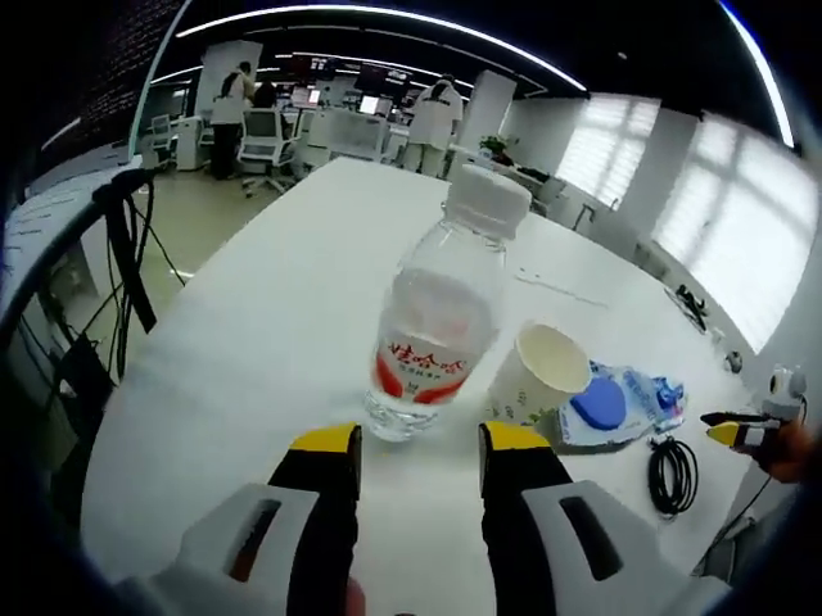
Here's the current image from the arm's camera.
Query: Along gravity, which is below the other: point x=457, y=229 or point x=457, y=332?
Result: Point x=457, y=332.
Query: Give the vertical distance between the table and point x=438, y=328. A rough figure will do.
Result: Around 0.12 m.
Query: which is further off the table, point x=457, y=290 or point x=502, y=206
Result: Point x=502, y=206.
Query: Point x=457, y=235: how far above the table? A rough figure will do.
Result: Around 0.15 m.
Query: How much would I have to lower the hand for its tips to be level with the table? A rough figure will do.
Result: Around 0.08 m.
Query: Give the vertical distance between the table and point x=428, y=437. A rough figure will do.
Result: Around 0.00 m.
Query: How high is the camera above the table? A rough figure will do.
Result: Around 0.19 m.
